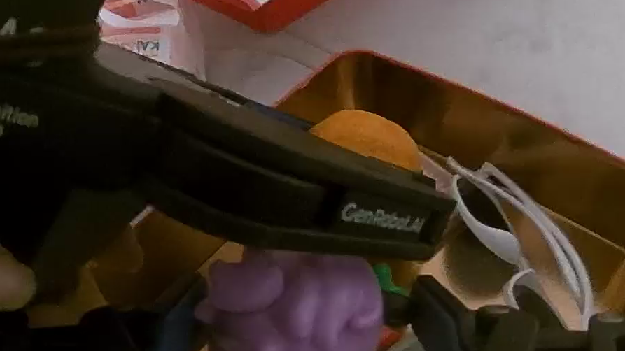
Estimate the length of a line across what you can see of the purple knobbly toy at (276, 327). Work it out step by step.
Real size ≈ 4.2 cm
Edges: (204, 322), (379, 336)
Size in pixels = √((379 - 204)² + (336 - 322)²) = 176 px
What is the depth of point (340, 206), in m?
0.102
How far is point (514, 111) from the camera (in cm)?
21.7
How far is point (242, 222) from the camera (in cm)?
9.2
